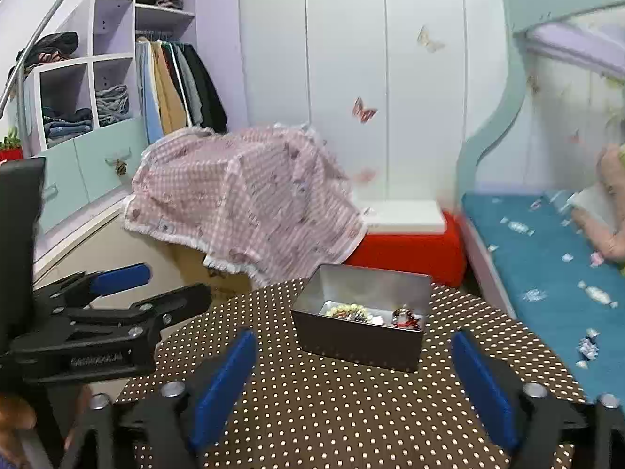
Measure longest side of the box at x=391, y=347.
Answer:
approximately 16.2 centimetres
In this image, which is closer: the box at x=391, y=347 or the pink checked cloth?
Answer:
the box
